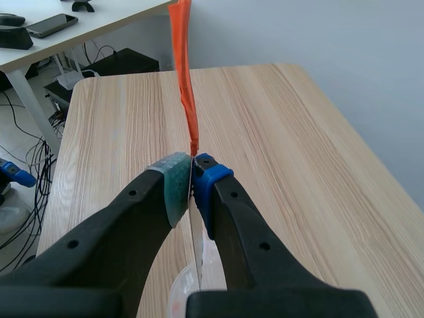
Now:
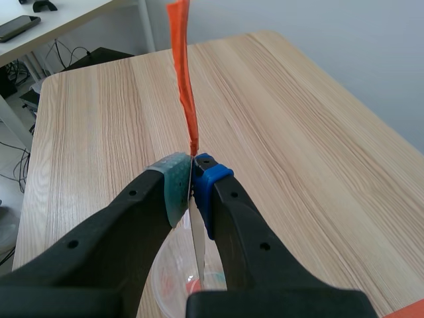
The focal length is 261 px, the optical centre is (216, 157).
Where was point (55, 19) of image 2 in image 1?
[92, 21]
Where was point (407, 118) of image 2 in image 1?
[413, 164]
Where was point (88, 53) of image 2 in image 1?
[114, 52]
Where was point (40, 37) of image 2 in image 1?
[76, 37]
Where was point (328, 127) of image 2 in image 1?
[338, 172]
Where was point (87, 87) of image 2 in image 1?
[115, 96]
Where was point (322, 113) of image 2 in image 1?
[334, 157]
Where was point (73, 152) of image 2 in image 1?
[98, 160]
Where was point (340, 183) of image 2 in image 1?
[343, 230]
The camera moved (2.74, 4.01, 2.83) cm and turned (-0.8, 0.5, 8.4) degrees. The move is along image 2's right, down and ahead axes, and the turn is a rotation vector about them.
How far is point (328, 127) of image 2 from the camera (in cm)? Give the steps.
Same point in image 1: (338, 172)
Lens distortion: small
Corrected for the turn = (338, 172) rotated by (0.8, -0.5, -8.4) degrees = (336, 151)
Disparity in y = 151 - 127 = 24 px
Pixels from centre = 151 - 157 = -6 px
Depth = (focal length * move down - pixels from centre * move ahead) / disparity = (261 * 4.01 - (-6) * 2.83) / 24 = (1046.61 - (-16.98)) / 24 = 1063.59 / 24 = 44.3 cm
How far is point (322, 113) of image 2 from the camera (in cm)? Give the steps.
Same point in image 1: (334, 157)
Lens distortion: small
Corrected for the turn = (334, 157) rotated by (0.8, -0.5, -8.4) degrees = (330, 136)
Disparity in y = 136 - 113 = 23 px
Pixels from centre = 136 - 157 = -21 px
Depth = (focal length * move down - pixels from centre * move ahead) / disparity = (261 * 4.01 - (-21) * 2.83) / 23 = (1046.61 - (-59.43)) / 23 = 1106.04 / 23 = 48.1 cm
